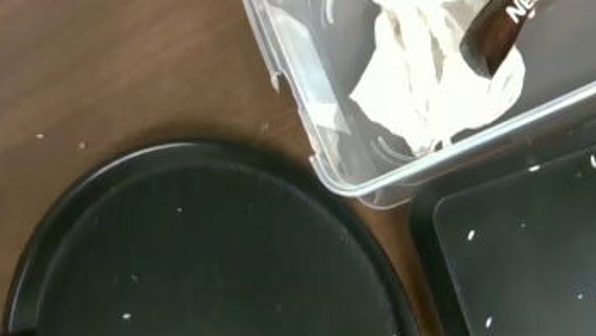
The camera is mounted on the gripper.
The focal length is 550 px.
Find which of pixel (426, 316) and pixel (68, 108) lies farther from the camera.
Pixel (68, 108) is farther.
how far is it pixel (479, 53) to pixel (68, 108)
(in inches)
About 13.9 inches.
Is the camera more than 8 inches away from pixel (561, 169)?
Yes.
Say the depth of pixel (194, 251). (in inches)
The camera is 16.9 inches from pixel (194, 251).
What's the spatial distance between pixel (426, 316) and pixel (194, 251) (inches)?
Somewhere around 7.2 inches.
